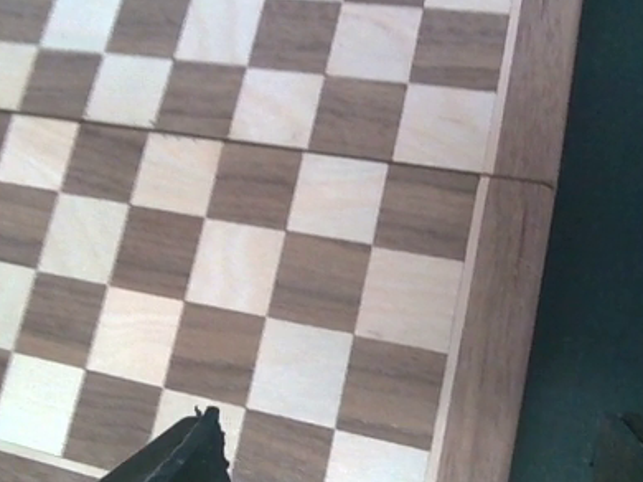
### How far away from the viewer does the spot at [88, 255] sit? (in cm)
24.2 centimeters

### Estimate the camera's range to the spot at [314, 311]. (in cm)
21.3 centimeters

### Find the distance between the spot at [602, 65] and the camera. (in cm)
22.7 centimeters

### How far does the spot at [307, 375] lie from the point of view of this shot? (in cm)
20.9 centimeters

